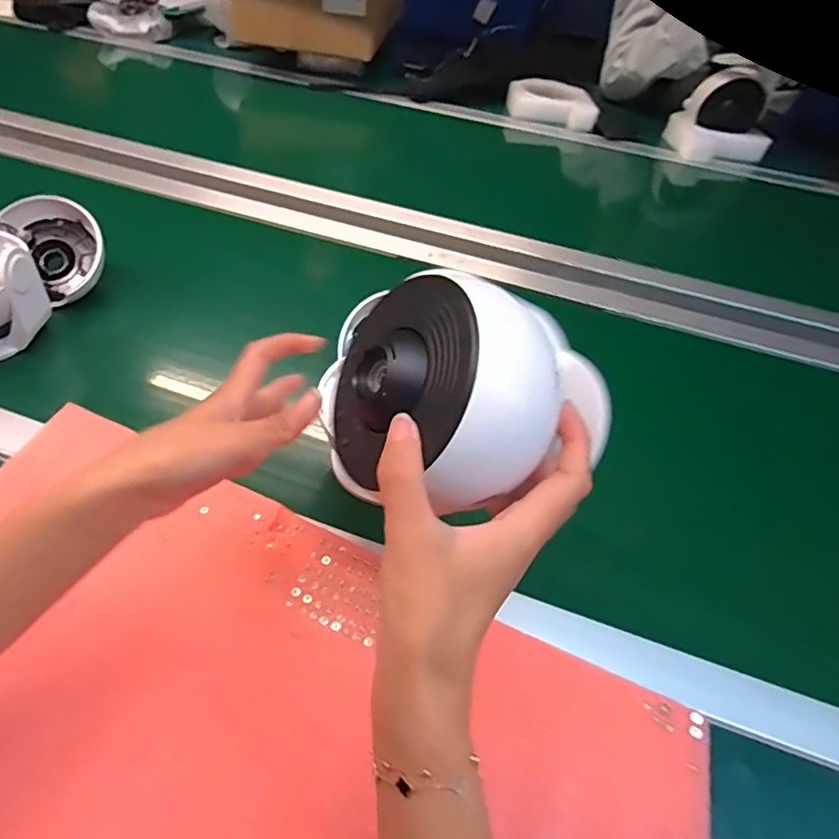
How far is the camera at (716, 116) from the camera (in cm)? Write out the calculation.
Edges: (662, 139), (772, 140)
Actual size ≈ 19.8 cm
Size in the image = √((772 - 662)² + (140 - 139)²) = 110 px
Focal length ≈ 540 px
Depth = focal length × actual size / size in the image = 540 × 19.8 / 110 = 97.2 cm
